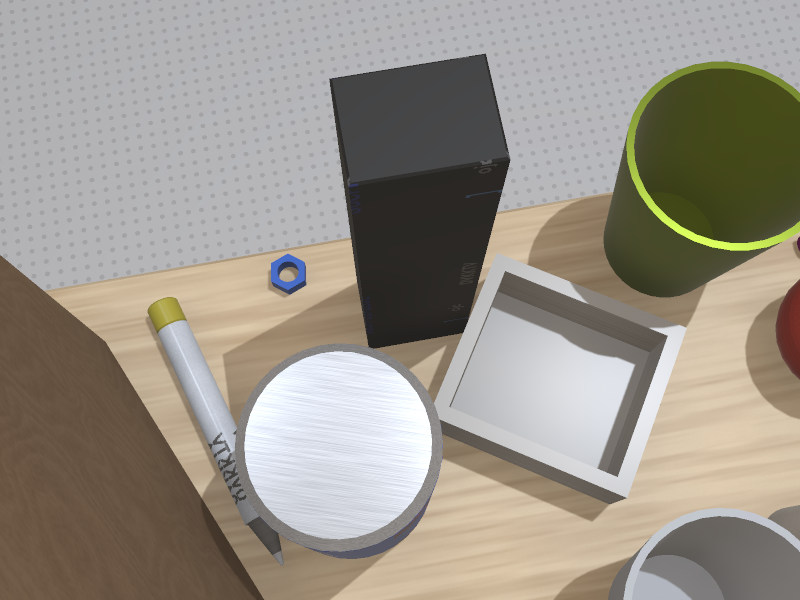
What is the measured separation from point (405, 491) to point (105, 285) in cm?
21.2

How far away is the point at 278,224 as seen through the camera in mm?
1131

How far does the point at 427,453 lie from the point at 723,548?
0.479 feet

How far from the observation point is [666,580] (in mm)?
429

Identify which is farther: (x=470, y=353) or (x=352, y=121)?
(x=470, y=353)

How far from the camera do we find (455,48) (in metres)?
1.197

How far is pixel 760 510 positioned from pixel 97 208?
89.1cm

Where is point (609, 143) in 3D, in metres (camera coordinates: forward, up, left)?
(1.161, 0.188, -0.251)

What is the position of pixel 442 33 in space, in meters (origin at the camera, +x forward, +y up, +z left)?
(1.202, 0.331, -0.053)

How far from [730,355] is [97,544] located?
1.082 ft

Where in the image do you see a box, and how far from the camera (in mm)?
[420,191], 285 mm

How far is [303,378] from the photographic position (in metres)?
0.347

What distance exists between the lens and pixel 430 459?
339 millimetres

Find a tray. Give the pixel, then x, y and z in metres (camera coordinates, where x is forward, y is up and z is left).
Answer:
(558,379), at (0.456, -0.037, -0.075)

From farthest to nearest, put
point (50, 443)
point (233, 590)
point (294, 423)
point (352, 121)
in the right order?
point (233, 590) > point (294, 423) > point (352, 121) > point (50, 443)

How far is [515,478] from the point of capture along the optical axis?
0.446m

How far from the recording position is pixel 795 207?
393mm

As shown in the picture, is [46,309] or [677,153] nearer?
[46,309]

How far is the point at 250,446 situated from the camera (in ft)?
1.115
